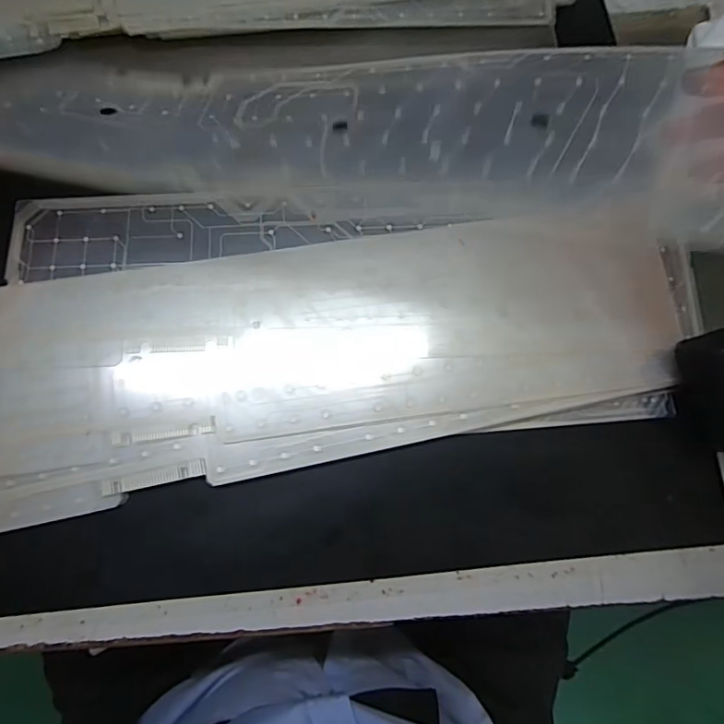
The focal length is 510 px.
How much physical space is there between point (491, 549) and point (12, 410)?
288 millimetres

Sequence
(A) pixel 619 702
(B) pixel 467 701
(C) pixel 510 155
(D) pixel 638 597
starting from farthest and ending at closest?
1. (A) pixel 619 702
2. (B) pixel 467 701
3. (D) pixel 638 597
4. (C) pixel 510 155

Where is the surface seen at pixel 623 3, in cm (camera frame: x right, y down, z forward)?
(18.2, -25.3, 38.5)

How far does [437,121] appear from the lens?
9.90 inches

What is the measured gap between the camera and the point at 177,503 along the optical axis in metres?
0.283

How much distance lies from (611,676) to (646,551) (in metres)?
0.532

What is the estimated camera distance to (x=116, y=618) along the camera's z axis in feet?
0.913

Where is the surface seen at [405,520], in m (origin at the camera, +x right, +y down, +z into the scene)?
(0.024, 0.092, 0.304)

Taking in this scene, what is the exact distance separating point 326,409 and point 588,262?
17.6cm

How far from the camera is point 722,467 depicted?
328mm

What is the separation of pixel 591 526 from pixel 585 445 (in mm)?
46

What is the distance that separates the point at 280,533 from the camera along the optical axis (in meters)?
0.290

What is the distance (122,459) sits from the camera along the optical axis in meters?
0.280

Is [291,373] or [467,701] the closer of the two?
[291,373]

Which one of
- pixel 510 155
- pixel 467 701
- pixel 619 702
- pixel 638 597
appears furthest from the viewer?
pixel 619 702

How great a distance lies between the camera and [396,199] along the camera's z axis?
242 millimetres

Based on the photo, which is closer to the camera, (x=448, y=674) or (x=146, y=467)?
(x=146, y=467)

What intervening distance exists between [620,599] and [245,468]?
0.224 meters

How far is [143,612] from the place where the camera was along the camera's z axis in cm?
28.1

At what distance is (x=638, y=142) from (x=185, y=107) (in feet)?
0.736

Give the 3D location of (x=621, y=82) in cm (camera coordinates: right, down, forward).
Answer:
(12.1, -13.2, 25.8)

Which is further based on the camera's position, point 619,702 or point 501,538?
point 619,702

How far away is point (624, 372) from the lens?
322 millimetres
